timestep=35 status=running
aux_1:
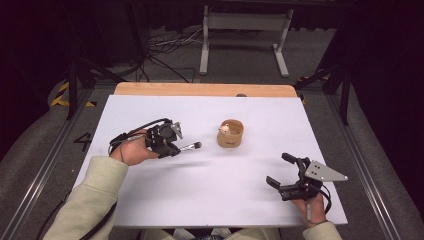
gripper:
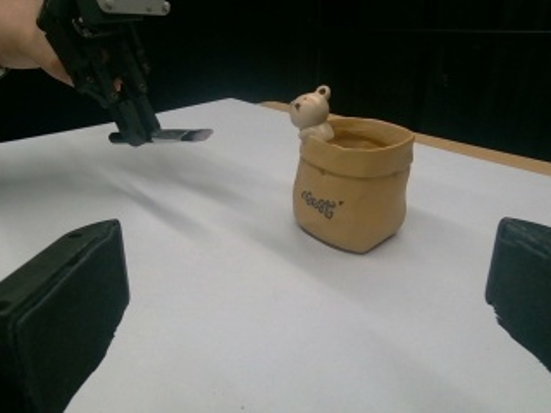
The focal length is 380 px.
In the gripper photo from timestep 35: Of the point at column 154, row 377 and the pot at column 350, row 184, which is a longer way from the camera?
pot at column 350, row 184
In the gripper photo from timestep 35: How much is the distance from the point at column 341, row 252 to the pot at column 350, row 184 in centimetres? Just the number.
5.3
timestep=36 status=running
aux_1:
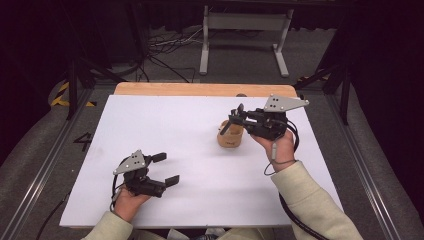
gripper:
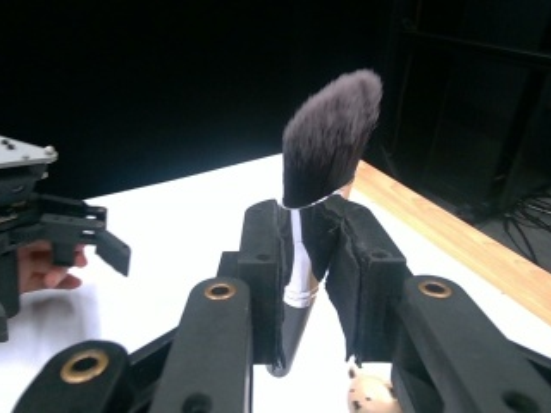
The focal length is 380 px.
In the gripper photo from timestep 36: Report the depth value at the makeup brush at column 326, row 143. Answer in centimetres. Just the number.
7.5
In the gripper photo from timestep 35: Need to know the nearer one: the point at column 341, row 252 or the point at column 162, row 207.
point at column 341, row 252
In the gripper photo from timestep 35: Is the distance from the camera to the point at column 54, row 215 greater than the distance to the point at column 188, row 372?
yes
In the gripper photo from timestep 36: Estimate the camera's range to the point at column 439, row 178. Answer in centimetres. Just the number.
156.6
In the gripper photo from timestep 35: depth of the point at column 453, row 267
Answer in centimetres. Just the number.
24.8
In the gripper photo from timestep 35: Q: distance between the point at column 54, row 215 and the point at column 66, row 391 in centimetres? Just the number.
31.6
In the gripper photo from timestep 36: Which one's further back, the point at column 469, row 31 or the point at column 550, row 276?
point at column 469, row 31
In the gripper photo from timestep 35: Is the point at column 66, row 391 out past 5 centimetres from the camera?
yes
